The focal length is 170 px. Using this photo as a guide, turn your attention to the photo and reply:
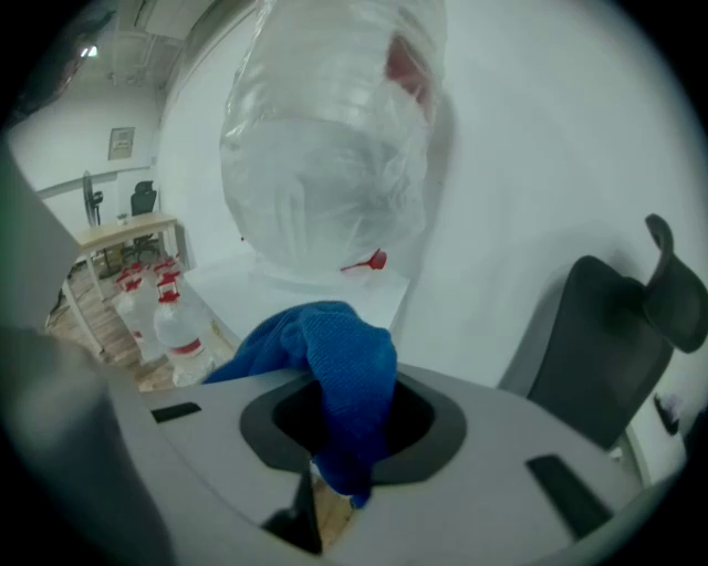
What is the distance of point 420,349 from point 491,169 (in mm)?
383

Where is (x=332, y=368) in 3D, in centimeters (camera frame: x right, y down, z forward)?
(-1.0, 4.0, 7.0)

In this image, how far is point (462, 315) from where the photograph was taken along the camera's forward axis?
0.971 ft

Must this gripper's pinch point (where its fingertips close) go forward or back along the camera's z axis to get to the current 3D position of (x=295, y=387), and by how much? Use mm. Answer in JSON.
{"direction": "back", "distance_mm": 41}

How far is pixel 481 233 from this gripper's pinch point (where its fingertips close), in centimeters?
29.4

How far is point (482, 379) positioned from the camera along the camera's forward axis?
0.31 meters

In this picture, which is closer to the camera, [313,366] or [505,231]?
[313,366]

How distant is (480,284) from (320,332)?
312mm

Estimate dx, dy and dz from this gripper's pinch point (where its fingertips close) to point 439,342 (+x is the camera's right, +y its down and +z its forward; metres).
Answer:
(0.193, 0.084, 0.225)

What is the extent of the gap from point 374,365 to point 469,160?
0.33 metres

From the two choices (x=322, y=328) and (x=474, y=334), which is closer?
(x=322, y=328)

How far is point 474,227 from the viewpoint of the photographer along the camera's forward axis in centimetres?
24.6

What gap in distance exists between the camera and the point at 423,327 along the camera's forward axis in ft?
1.11

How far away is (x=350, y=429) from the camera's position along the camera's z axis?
0.06 meters

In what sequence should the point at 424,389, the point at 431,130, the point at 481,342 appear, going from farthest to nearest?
the point at 481,342 > the point at 431,130 > the point at 424,389

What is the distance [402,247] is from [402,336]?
20.1 cm

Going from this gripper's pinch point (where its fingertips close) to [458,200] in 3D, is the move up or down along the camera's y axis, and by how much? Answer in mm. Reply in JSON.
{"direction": "up", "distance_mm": 188}

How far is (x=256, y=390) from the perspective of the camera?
0.201 feet

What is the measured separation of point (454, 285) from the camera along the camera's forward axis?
28.9 centimetres

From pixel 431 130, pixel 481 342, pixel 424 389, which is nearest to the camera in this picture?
pixel 424 389

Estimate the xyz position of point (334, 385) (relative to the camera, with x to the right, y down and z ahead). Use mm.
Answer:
(-9, 47, 67)

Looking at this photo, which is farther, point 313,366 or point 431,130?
point 431,130

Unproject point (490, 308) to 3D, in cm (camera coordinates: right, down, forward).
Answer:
(26.1, 5.7, 26.7)

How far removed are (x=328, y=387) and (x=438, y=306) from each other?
304 millimetres

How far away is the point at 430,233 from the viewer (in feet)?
0.93

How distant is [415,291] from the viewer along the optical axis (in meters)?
0.32

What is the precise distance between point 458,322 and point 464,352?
3.13 inches
